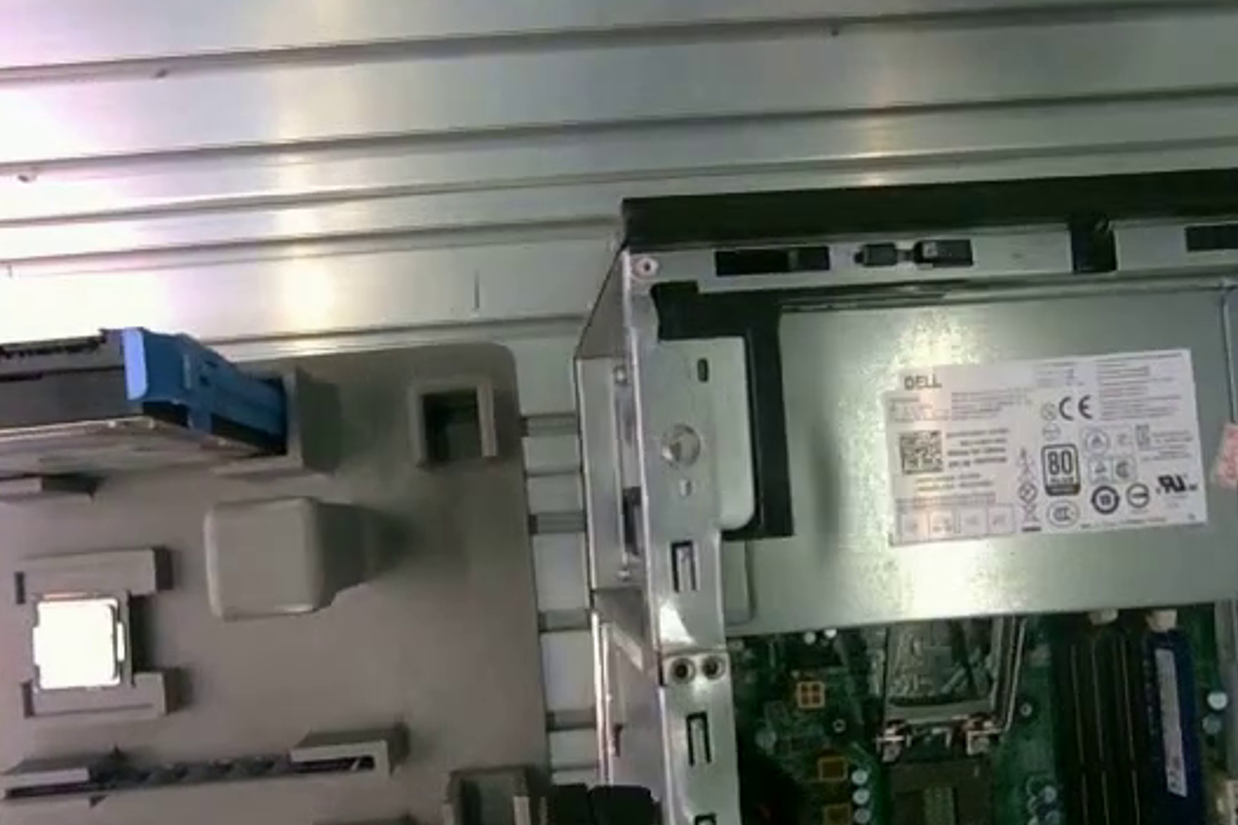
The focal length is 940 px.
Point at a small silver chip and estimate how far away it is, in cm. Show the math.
Location: (81, 645)
Endpoints: (34, 644), (125, 644)
Size in the image = 125 - 34 = 91 px
Real size ≈ 3.5 cm
Depth = focal length × real size / size in the image = 940 × 3.5 / 91 = 36.2 cm
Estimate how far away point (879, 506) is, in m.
0.221
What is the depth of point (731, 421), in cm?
20.9
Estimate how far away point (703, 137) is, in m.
0.387
